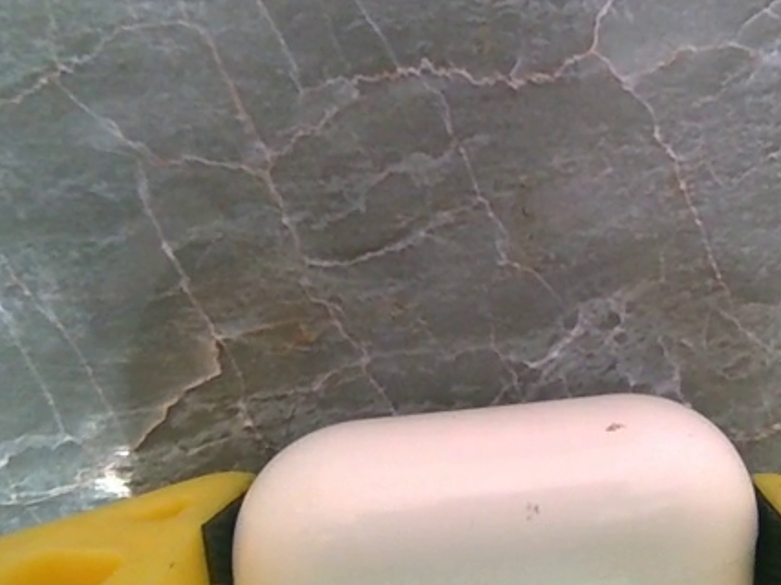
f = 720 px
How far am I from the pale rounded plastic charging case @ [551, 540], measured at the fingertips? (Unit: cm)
2.2 centimeters

